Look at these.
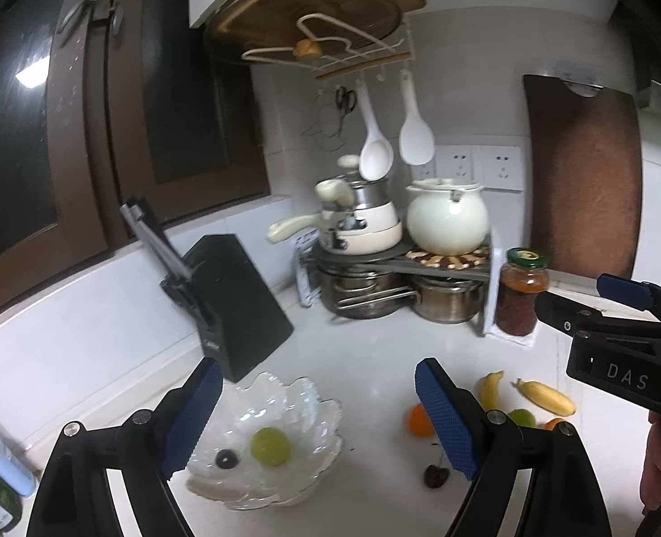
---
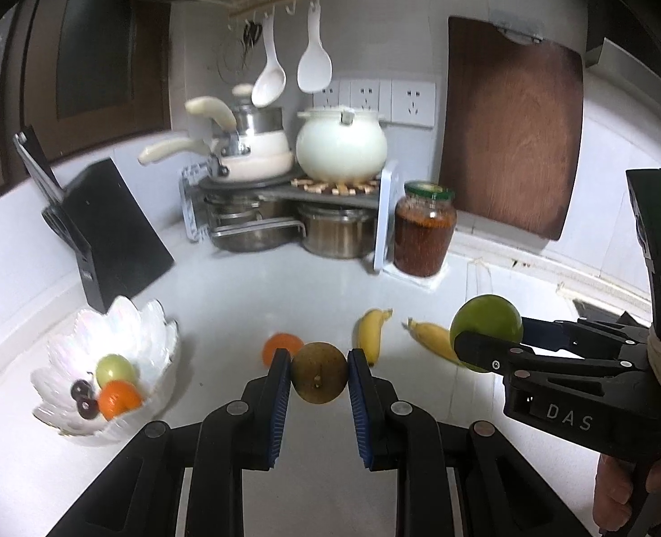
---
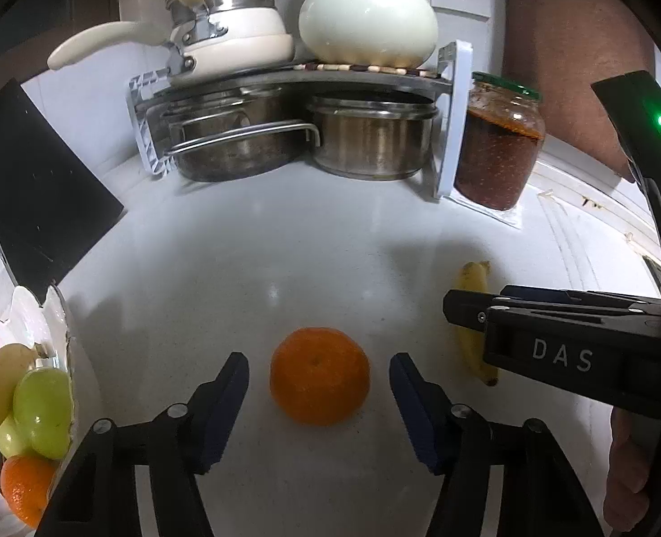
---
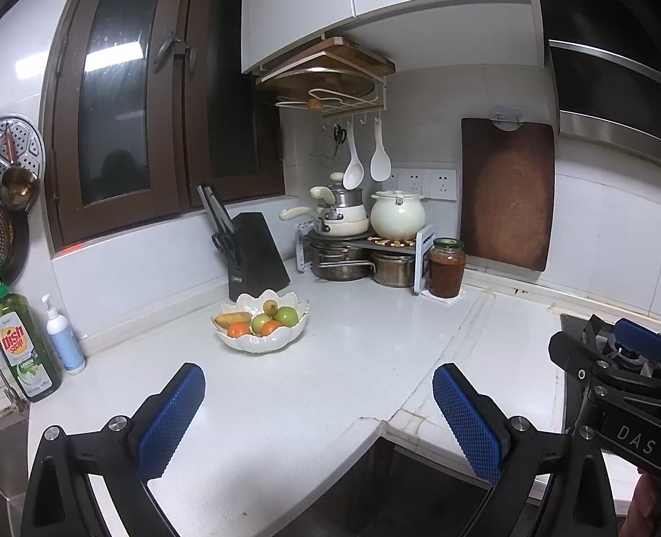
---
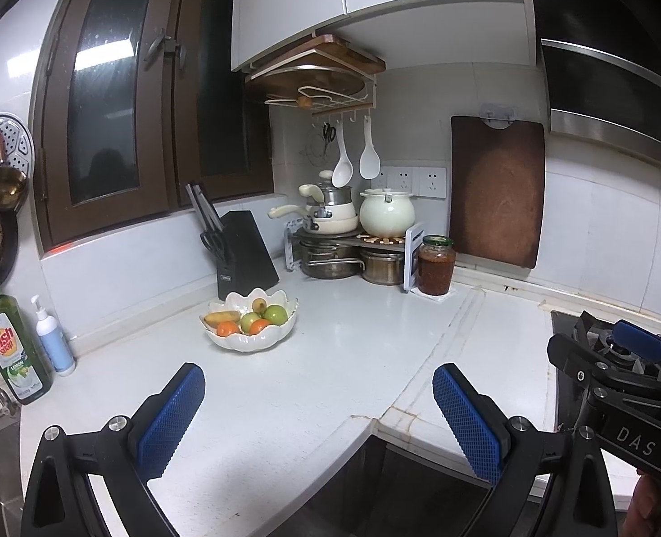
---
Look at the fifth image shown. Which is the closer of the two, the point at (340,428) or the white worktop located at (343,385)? The nearer one is the point at (340,428).
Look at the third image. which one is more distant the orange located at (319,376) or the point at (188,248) Farther: the point at (188,248)
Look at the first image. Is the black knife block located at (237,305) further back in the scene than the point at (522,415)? Yes
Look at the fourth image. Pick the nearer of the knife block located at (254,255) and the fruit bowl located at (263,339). That's the fruit bowl.
